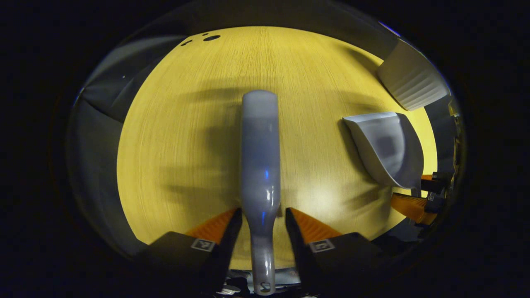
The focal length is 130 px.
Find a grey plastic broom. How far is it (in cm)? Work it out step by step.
Position in the image: (259, 153)
Opposite edges: (240, 193), (280, 193)
Size in the image = 280 - 240 = 40 px
True size ≈ 3.5 cm
Distance from the camera = focal length · true size / size in the image = 130 · 3.5 / 40 = 11.4 cm
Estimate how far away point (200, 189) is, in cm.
14.8
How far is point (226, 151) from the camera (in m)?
0.159
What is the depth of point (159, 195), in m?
0.140
